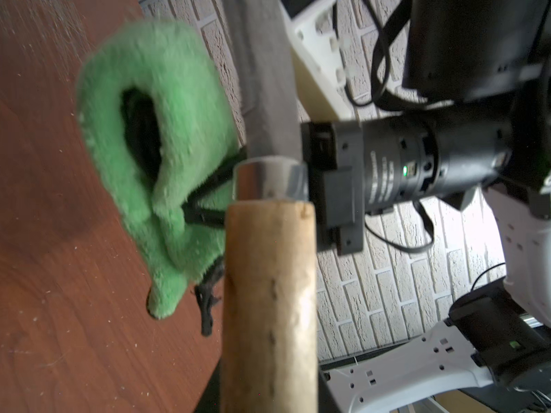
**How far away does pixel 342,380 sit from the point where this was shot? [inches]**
I'd estimate 2.7 in.

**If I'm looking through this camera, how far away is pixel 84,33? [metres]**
Pixel 84,33 sits about 0.276 m away.

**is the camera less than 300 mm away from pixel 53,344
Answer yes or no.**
yes

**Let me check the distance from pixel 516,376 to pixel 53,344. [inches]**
Around 16.6 in.

